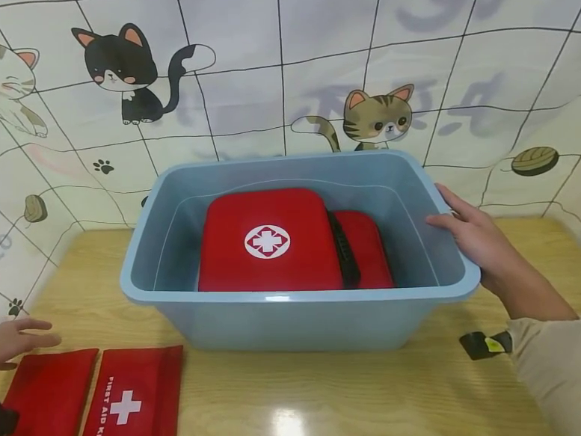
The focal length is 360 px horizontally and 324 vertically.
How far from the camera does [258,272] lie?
48.8cm

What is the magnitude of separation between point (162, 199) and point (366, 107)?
0.354 m

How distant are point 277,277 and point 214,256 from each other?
99 millimetres

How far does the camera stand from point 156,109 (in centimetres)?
52.2

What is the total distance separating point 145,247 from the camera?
466 millimetres

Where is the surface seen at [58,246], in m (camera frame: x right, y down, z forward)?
(-0.486, 0.068, 0.687)

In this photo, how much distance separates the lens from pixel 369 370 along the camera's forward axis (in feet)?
1.783

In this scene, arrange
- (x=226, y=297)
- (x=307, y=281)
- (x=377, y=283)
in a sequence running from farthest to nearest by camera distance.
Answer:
(x=377, y=283)
(x=307, y=281)
(x=226, y=297)

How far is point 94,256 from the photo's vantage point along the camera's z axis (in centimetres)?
70.2

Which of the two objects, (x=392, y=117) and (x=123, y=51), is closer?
(x=123, y=51)

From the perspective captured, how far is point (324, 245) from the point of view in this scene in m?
0.525

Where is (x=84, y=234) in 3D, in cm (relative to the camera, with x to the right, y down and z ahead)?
(-46.0, 4.3, 73.9)

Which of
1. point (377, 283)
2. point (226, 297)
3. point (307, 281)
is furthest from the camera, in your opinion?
point (377, 283)

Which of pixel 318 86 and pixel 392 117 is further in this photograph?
pixel 392 117

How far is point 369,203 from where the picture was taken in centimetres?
64.9

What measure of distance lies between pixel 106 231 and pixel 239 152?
1.316 ft

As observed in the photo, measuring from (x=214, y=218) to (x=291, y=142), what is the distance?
19.3 cm

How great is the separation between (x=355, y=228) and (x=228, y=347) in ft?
0.957

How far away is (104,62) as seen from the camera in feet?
1.475

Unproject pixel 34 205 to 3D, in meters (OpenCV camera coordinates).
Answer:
(-0.484, -0.026, 0.607)

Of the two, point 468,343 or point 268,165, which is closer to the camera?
point 468,343

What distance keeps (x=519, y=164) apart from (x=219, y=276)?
550 millimetres

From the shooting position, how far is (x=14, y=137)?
533 mm
